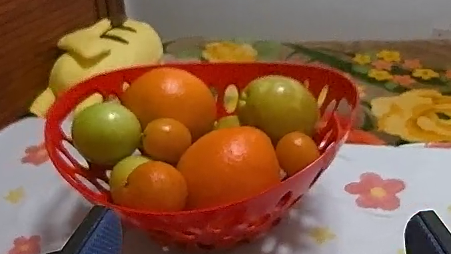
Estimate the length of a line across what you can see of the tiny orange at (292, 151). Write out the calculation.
Actual span: about 3.0 cm
Edges: (278, 162), (312, 139)
Span in pixels = sqrt((312 - 278)^2 + (162 - 139)^2) = 41 px
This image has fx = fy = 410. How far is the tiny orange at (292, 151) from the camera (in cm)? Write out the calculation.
Depth = focal length * actual span / span in pixels = 410 * 3.0 / 41 = 30.0 cm
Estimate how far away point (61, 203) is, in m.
0.352
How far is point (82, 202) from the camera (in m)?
0.354
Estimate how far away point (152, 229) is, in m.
0.236
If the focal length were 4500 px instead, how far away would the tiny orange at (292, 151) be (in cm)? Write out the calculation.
Depth = focal length * actual span / span in pixels = 4500 * 3.0 / 41 = 329.3 cm
